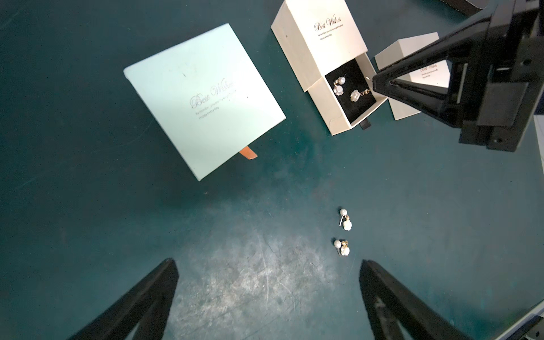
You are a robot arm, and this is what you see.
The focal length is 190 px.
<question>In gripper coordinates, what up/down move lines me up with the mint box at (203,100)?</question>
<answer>up by 0.065 m</answer>
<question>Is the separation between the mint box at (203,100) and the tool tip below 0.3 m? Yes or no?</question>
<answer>yes</answer>
